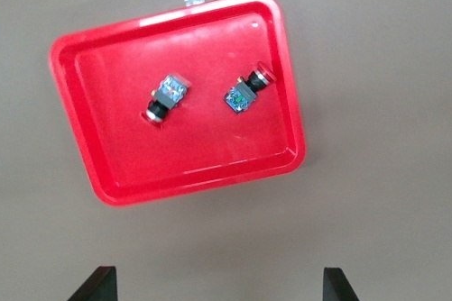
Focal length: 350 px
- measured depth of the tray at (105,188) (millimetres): 543
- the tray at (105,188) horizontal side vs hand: left
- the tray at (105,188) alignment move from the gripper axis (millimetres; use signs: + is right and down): (-206, 43)
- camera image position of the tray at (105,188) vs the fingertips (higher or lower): higher
